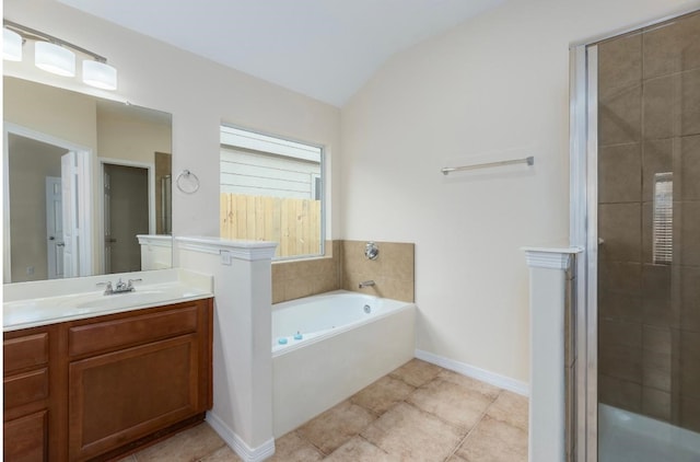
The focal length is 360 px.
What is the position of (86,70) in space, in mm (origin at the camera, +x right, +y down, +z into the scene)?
(-1496, -911, 2070)

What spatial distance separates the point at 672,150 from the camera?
1.82m

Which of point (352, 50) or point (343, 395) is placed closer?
point (343, 395)

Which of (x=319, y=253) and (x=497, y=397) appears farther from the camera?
(x=319, y=253)

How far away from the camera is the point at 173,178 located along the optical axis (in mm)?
2486

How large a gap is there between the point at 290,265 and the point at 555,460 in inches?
91.4

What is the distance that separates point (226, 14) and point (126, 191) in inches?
52.1

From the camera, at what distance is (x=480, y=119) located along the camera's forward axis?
105 inches

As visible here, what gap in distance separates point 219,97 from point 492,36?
2042 millimetres

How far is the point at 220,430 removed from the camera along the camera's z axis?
207 centimetres

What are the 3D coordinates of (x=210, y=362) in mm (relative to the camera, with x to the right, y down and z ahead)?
(-812, 767, 2119)

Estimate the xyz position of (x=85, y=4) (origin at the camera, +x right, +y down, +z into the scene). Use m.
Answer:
(-1.51, -1.29, 2.08)

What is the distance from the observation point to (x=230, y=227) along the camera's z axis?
2.93 metres

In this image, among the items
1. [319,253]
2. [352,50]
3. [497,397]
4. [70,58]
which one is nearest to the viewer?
[70,58]

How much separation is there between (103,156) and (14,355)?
1231 millimetres

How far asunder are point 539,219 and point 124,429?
106 inches

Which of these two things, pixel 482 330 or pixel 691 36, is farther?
pixel 482 330

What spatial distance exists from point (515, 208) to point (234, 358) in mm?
2039

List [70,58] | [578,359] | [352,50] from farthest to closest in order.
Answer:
[352,50] > [70,58] > [578,359]

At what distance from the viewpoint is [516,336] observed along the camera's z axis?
2549 millimetres

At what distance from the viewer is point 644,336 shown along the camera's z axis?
2.00 m

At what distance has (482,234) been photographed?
2.68m

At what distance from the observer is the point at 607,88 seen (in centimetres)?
174
